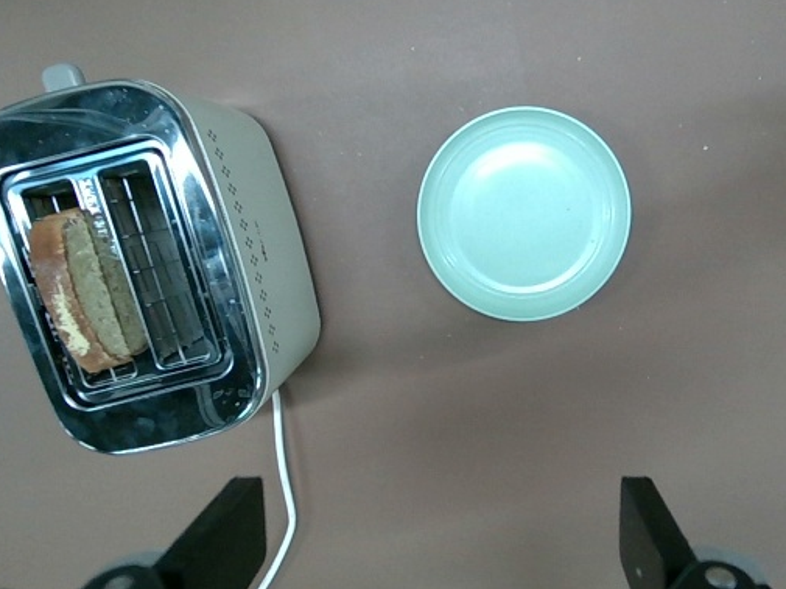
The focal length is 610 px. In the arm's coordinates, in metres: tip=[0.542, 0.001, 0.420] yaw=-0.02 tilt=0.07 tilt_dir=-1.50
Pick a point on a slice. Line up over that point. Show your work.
Slice: pixel (81, 281)
Where the gripper would land: (469, 257)
Error right in the picture ≈ -0.234 m
Error up in the picture ≈ 0.023 m, after correcting for the viewing angle (in raw pixels, the point is below the landing spot)
Picture right, in the arm's axes = (cos(yaw), sin(yaw)) = (cos(-0.02), sin(-0.02)) = (1.000, -0.020)
Picture up, in the arm's axes = (-sin(yaw), cos(yaw)) = (0.020, 1.000)
Move = error right × picture right + error up × picture up = -0.234 × (1.000, -0.020) + 0.023 × (0.020, 1.000) = (-0.234, 0.028) m
Target = tip + move = (0.542, 0.001) + (-0.234, 0.028) = (0.308, 0.029) m
Length of the move = √((-0.234)² + 0.028²) = 0.236 m
Lined up before the move (within 0.02 m)? 0.236 ≥ 0.02, so no
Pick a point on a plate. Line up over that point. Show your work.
Plate: pixel (525, 195)
Where the gripper would land: (469, 257)
Error right in the picture ≈ 0.055 m
Error up in the picture ≈ 0.058 m
Picture right, in the arm's axes = (cos(yaw), sin(yaw)) = (cos(-0.02), sin(-0.02)) = (1.000, -0.020)
Picture up, in the arm's axes = (-sin(yaw), cos(yaw)) = (0.020, 1.000)
Move = error right × picture right + error up × picture up = 0.055 × (1.000, -0.020) + 0.058 × (0.020, 1.000) = (0.056, 0.057) m
Target = tip + move = (0.542, 0.001) + (0.056, 0.057) = (0.598, 0.058) m
Length of the move = √(0.056² + 0.057²) = 0.080 m
Lined up before the move (within 0.02 m)? 0.080 ≥ 0.02, so no
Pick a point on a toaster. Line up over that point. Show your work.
Toaster: pixel (178, 175)
Where the gripper would land: (469, 257)
Error right in the picture ≈ -0.187 m
Error up in the picture ≈ 0.085 m
Picture right, in the arm's axes = (cos(yaw), sin(yaw)) = (cos(-0.02), sin(-0.02)) = (1.000, -0.020)
Picture up, in the arm's axes = (-sin(yaw), cos(yaw)) = (0.020, 1.000)
Move = error right × picture right + error up × picture up = -0.187 × (1.000, -0.020) + 0.085 × (0.020, 1.000) = (-0.185, 0.089) m
Target = tip + move = (0.542, 0.001) + (-0.185, 0.089) = (0.357, 0.090) m
Length of the move = √((-0.185)² + 0.089²) = 0.205 m
Lined up before the move (within 0.02 m)? 0.205 ≥ 0.02, so no
